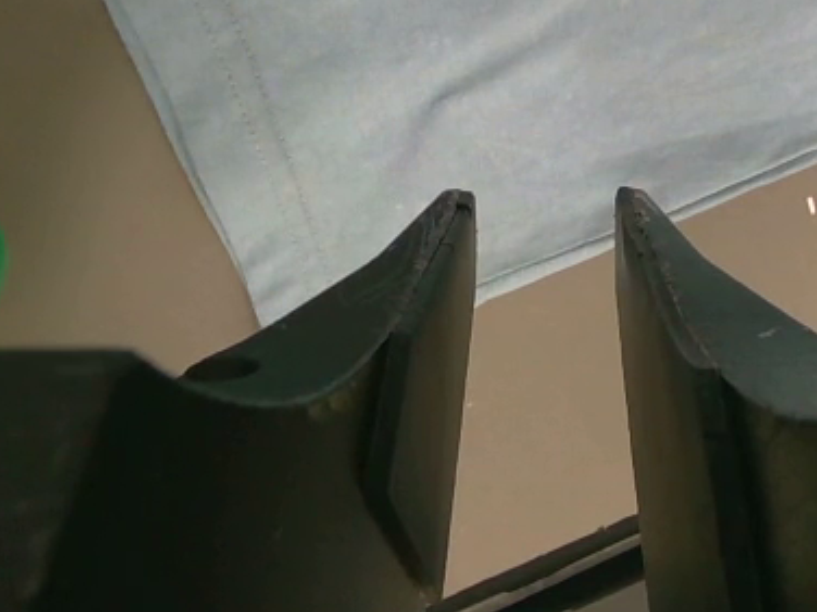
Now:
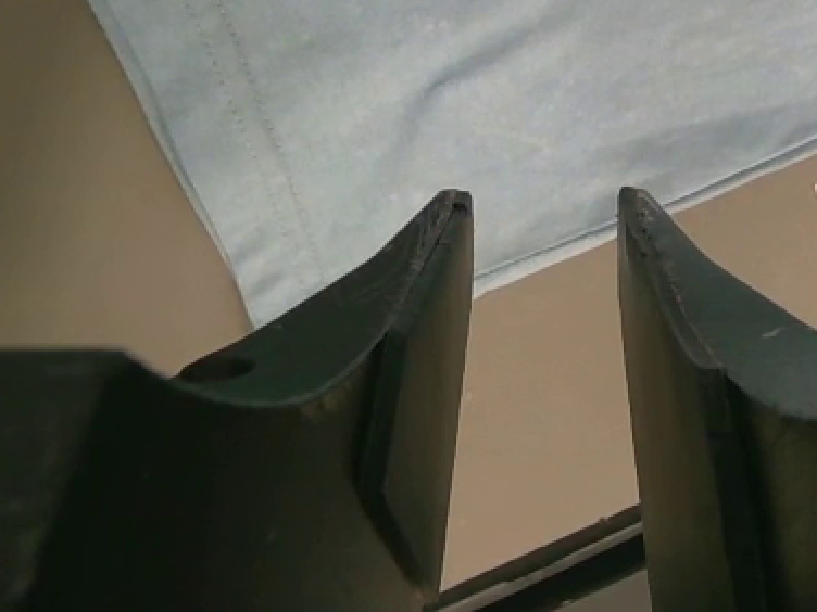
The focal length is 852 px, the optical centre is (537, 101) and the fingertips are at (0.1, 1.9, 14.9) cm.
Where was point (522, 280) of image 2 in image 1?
[523, 288]
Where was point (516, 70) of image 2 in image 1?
[516, 85]
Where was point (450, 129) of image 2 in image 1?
[453, 141]
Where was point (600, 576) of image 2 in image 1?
[600, 585]
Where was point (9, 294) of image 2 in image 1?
[36, 291]
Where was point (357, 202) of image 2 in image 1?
[363, 211]
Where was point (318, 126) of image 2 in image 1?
[327, 138]
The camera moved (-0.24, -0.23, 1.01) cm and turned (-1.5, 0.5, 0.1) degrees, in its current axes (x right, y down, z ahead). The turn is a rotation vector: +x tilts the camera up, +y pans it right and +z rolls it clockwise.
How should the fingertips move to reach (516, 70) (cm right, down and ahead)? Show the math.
Match in image 1: (516, 85)
Lens distortion: small
Corrected for the turn = (516, 85) rotated by (1.5, -0.5, -0.1) degrees = (508, 63)
Shift in x = 508 - 516 = -8 px, too small to triangulate
Depth ≈ 23.0 cm
Right of the camera = (x - centre x) * depth / focal length = (516 - 537) * 23.0 / 852 = -0.6 cm
Down from the camera = (y - centre y) * depth / focal length = (70 - 101) * 23.0 / 852 = -0.8 cm
From the fingertips = (right, down, depth) - fingertips = (-0.6, -0.8, 23.0) - (0.1, 1.9, 14.9) = (-0.7, -2.7, 8.1) cm
Would closing now pinch that exact spot? no
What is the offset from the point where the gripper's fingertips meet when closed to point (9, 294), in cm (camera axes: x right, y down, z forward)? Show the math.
Match in image 1: (36, 291)
Lens distortion: too large to triangulate
Depth ≈ 21.4 cm
Right of the camera = (x - centre x) * depth / focal length = (9 - 537) * 21.4 / 852 = -13.3 cm
Down from the camera = (y - centre y) * depth / focal length = (294 - 101) * 21.4 / 852 = 4.8 cm
From the fingertips = (right, down, depth) - fingertips = (-13.3, 4.8, 21.4) - (0.1, 1.9, 14.9) = (-13.4, 2.9, 6.5) cm
Would closing now pinch that exact spot? no
